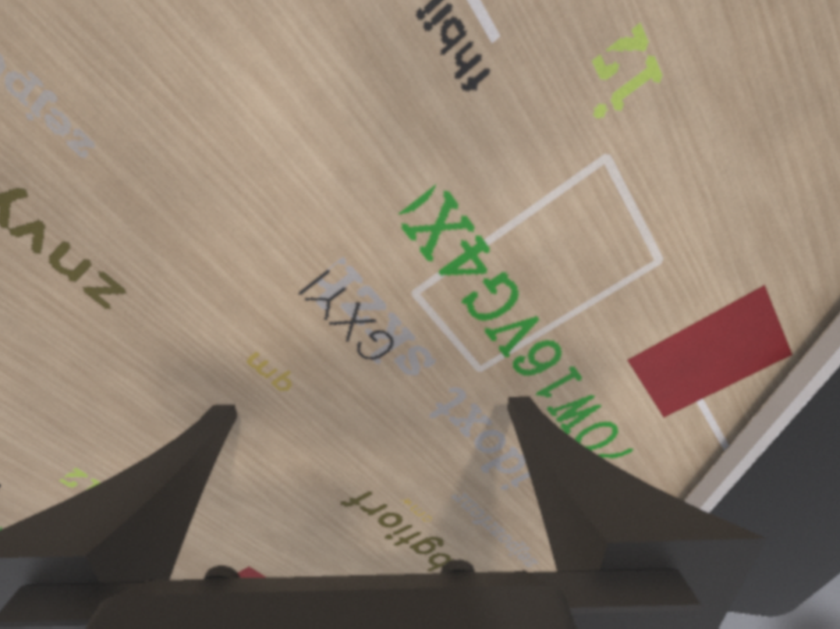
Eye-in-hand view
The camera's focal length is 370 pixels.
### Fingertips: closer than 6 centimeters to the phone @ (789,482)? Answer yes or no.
no

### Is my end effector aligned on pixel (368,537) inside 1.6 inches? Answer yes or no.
no

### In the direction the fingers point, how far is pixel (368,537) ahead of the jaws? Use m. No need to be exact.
0.01 meters

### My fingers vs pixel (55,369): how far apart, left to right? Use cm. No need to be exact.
left by 10 centimeters

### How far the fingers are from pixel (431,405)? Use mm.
20 millimeters

